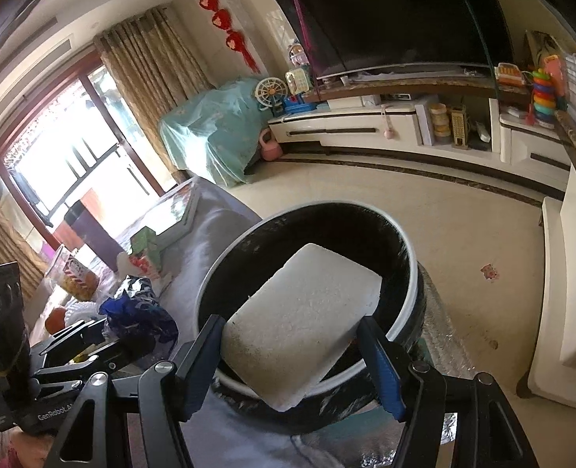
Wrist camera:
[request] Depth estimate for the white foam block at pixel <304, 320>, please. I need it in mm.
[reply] 100 mm
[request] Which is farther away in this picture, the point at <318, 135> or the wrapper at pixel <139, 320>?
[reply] the point at <318, 135>
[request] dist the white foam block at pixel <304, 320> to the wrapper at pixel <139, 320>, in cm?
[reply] 14.4 cm
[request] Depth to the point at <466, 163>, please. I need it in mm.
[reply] 839 mm
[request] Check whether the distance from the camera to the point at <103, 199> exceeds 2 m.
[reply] yes
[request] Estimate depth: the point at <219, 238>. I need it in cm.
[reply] 34.1 cm
